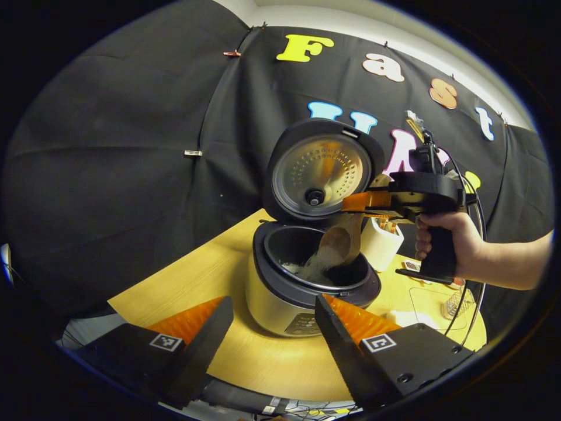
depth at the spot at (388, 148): 71.8 centimetres.
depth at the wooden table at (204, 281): 36.0 centimetres.
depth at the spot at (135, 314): 20.5 centimetres.
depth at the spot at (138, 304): 23.0 centimetres.
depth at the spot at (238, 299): 33.9 centimetres.
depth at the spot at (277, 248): 38.6 centimetres.
